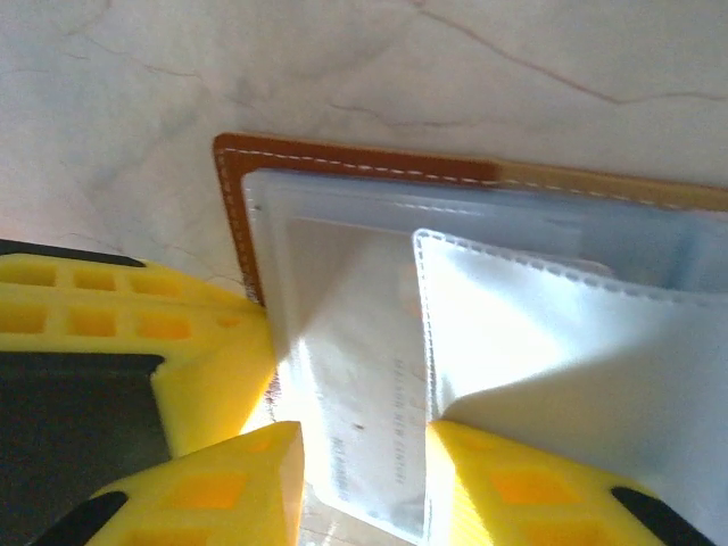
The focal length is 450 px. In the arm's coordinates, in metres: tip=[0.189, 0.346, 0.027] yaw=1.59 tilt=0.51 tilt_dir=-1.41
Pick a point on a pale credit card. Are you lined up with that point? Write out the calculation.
Pale credit card: at (364, 393)
Going straight down, the gripper lands at: (384, 414)
Error right in the picture ≈ -0.005 m
Error up in the picture ≈ 0.004 m
Picture right, in the arm's axes = (cos(yaw), sin(yaw)) = (cos(1.59), sin(1.59)) = (-0.019, 1.000)
Picture up, in the arm's axes = (-sin(yaw), cos(yaw)) = (-1.000, -0.019)
Move = error right * picture right + error up * picture up = -0.005 * (-0.019, 1.000) + 0.004 * (-1.000, -0.019) = (-0.004, -0.005) m
Target = tip + move = (0.189, 0.346) + (-0.004, -0.005) = (0.185, 0.341) m
Length of the move = sqrt((-0.004)^2 + (-0.005)^2) = 0.006 m
Lined up (within 0.02 m)? 0.006 < 0.02, so yes
